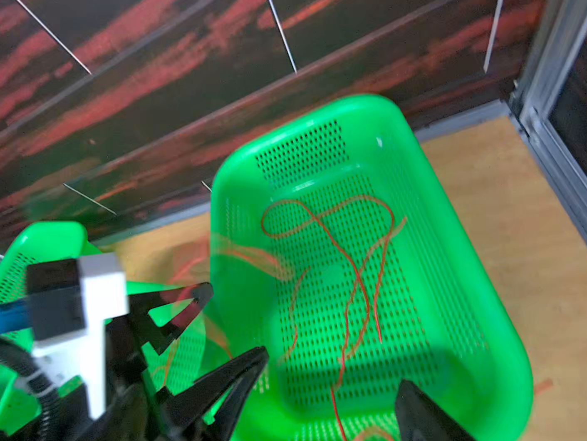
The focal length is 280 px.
Please state the horizontal and vertical adjustment that aligns the gripper's axis with the green plastic basket @ <349, 151>.
A) left 126mm; up 8mm
B) right 126mm; up 8mm
Answer: B
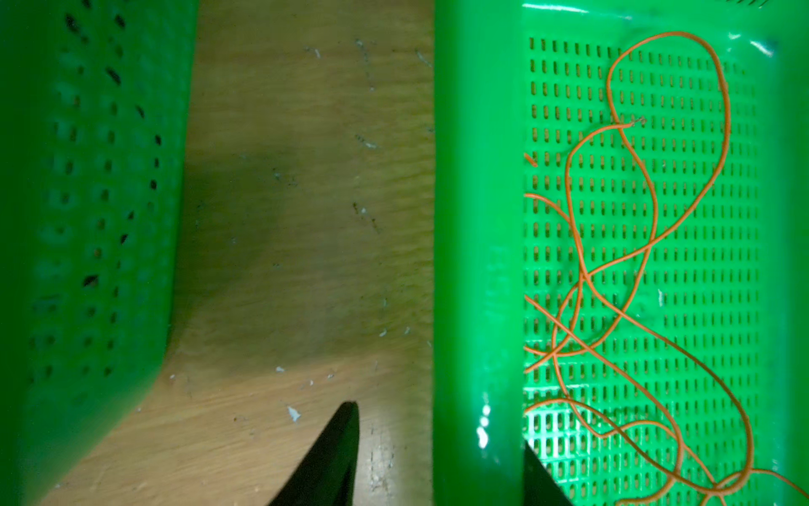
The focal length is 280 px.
Please state the horizontal and vertical adjustment that aligns the gripper's axis with the green plastic basket @ <552, 67>.
A) left 74mm; down 105mm
B) left 74mm; up 105mm
C) right 74mm; down 105mm
D) right 74mm; up 105mm
Answer: D
